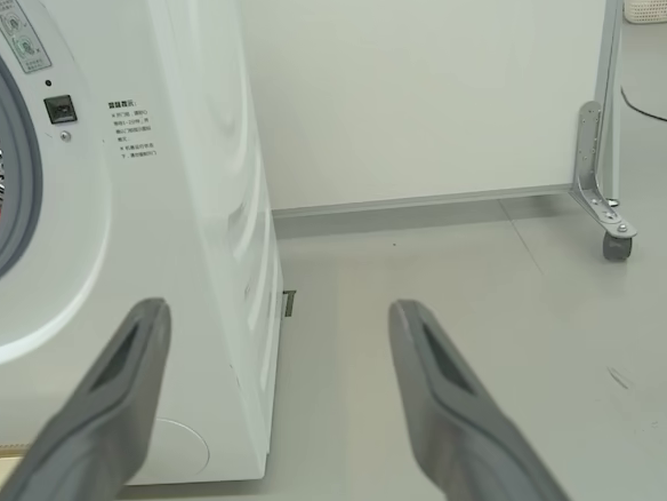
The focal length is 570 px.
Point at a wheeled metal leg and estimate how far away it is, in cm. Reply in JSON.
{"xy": [619, 232], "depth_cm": 93.5}
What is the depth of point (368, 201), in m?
1.106
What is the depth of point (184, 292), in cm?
51.7
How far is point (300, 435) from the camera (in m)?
0.749
